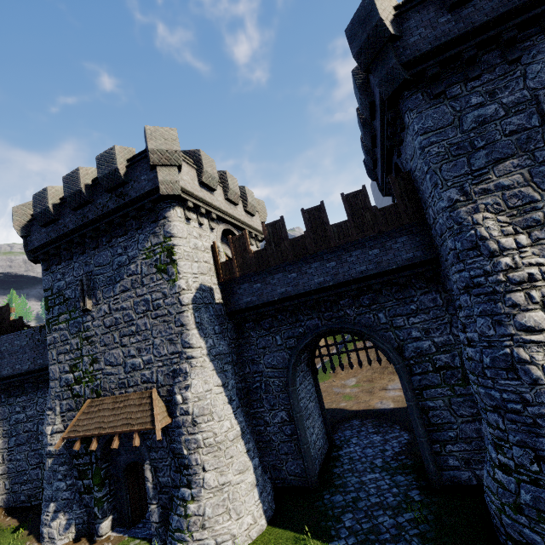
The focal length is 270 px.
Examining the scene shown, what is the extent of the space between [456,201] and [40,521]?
2390 cm

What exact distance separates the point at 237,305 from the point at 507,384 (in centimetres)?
1048

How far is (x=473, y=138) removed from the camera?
8219 mm

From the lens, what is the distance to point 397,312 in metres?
11.5

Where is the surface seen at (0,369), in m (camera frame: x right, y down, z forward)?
(-17.02, 6.05, 17.05)

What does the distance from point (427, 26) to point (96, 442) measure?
19624mm

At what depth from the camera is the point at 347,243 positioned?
1209 cm

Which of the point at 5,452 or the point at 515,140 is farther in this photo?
the point at 5,452

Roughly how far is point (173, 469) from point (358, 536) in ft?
23.8

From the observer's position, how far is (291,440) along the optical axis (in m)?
12.7

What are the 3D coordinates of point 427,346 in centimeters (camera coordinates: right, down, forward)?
(628, 298, 1101)

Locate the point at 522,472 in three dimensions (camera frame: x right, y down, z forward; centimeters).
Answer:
(637, 509, 695)

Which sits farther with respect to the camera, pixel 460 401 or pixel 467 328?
pixel 460 401

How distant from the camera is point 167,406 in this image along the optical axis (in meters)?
11.5

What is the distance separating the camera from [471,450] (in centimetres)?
1020

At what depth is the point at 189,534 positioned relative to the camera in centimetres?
962

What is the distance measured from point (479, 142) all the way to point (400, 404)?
1721 centimetres

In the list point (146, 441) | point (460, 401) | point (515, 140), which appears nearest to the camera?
point (515, 140)

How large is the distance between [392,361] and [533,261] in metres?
6.00

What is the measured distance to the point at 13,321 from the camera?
59.7 feet

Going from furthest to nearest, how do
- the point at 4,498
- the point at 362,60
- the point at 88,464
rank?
the point at 4,498
the point at 88,464
the point at 362,60

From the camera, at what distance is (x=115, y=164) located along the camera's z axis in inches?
495

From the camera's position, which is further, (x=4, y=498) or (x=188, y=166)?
(x=4, y=498)
